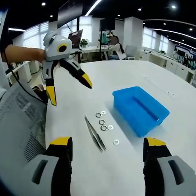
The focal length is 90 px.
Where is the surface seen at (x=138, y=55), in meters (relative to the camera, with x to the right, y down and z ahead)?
(1.781, -1.969, 3.310)

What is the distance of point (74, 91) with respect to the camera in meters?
0.387

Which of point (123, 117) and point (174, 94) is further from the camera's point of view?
point (174, 94)

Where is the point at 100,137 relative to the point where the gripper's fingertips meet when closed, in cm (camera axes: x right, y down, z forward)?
(-1.6, 3.8, 8.4)

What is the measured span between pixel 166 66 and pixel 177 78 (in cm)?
192.4

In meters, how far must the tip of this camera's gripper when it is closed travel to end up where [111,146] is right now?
0.085

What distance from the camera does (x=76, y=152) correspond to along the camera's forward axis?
0.174m

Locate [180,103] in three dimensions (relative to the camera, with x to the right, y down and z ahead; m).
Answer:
(0.423, 0.024, 0.292)

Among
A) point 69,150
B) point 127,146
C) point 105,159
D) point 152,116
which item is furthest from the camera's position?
point 152,116

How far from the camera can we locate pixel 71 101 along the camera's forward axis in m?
0.332

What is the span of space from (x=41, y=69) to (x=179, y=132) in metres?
4.952

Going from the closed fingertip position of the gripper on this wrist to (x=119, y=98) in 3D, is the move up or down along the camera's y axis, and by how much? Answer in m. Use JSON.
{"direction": "up", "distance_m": 0.062}

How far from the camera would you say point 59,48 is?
0.184 metres

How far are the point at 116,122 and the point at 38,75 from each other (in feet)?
12.376

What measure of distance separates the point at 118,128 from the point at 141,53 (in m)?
3.854

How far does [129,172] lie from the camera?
127 millimetres

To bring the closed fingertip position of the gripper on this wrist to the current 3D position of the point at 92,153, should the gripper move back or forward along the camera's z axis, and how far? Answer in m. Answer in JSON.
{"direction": "forward", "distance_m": 0.051}

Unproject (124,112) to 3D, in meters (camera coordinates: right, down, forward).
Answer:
(0.078, 0.044, 0.245)

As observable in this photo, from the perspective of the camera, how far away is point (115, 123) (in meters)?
0.245

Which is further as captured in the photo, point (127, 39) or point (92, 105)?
point (127, 39)

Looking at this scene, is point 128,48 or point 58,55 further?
point 128,48

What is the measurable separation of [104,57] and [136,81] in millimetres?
2160

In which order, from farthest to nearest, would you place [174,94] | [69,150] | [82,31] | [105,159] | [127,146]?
1. [82,31]
2. [174,94]
3. [127,146]
4. [105,159]
5. [69,150]

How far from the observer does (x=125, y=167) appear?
139 millimetres

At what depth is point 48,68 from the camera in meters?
0.197

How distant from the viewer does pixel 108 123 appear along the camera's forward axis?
0.245m

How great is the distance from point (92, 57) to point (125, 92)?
2.549 m
